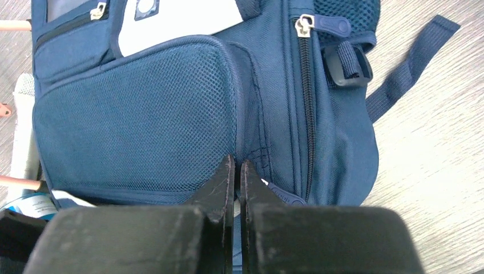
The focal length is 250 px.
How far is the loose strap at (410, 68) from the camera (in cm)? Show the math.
Physical size ≈ 2.2 cm
Edges: (402, 62), (419, 76)
Size in the image = sqrt((419 - 402)^2 + (76 - 62)^2) = 22 px
Depth = focal length * physical size / size in the image = 250 * 2.2 / 22 = 25.0 cm
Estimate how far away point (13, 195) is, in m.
0.381
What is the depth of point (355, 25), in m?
0.168
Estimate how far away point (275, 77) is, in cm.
16.2
